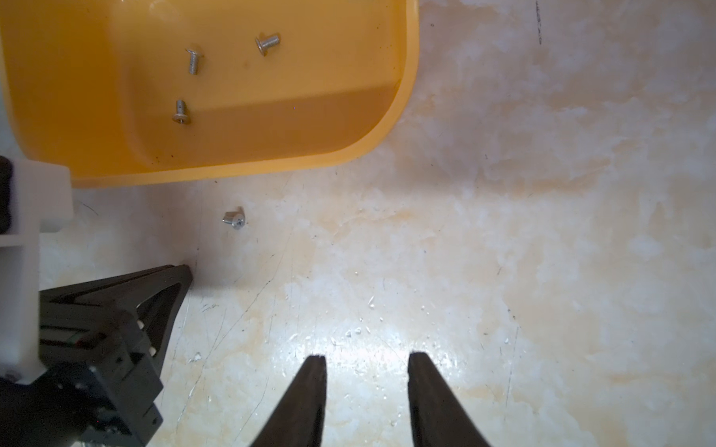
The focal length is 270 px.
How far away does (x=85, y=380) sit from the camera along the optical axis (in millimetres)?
124

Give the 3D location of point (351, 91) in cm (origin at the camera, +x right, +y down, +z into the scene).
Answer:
(-0.4, -8.8, 19.1)

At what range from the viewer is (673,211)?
0.544 feet

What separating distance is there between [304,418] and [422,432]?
0.03m

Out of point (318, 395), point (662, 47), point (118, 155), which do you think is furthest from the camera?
point (118, 155)

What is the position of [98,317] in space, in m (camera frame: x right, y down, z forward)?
(-0.131, 0.044, 0.136)

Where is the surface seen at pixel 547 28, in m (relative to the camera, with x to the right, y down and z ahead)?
(0.123, -0.118, 0.170)

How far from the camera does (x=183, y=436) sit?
0.24 m

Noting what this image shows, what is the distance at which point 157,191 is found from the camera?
229mm

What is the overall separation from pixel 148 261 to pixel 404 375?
0.24m

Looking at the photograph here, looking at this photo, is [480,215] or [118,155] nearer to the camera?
[480,215]

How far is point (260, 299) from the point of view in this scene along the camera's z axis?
220mm

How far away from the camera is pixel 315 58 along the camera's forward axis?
194 millimetres

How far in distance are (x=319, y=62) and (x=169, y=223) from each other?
6.89 inches

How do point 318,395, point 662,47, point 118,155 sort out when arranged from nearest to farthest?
point 318,395 < point 662,47 < point 118,155

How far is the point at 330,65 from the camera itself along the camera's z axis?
192 mm

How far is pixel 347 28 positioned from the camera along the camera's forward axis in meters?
0.19

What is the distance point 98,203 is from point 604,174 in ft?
1.31

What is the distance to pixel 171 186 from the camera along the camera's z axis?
0.23 m

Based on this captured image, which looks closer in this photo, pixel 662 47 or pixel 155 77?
pixel 662 47

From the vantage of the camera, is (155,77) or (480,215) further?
(155,77)

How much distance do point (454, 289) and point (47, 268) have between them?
14.55 inches

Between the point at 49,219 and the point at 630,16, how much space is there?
335mm
